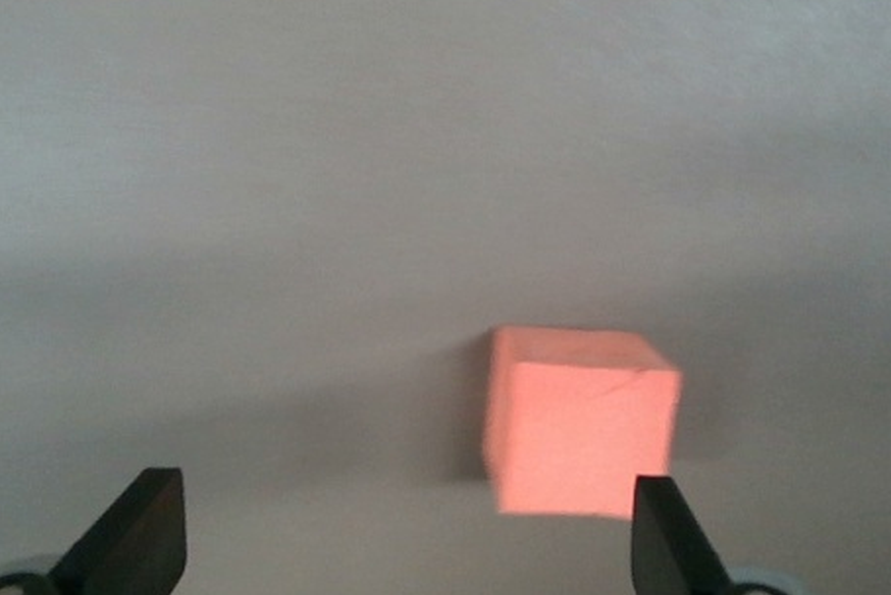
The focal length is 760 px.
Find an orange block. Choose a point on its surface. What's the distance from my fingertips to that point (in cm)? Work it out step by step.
Where the fingertips would meet: pixel (409, 518), depth ~ 16.4 cm
Orange block: pixel (583, 399), depth ~ 28.8 cm
Forward = object depth - fingertip depth = 28.8 - 16.4 = 12.4 cm
Right of the fingertips ~ 5.8 cm
Down from the fingertips ~ 0.2 cm
Distance = sqrt(forward**2 + right**2 + down**2) = sqrt(12.4**2 + 5.8**2 + 0.2**2) = 13.7 cm
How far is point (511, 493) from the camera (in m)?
0.29
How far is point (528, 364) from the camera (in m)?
0.29
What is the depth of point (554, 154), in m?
0.33
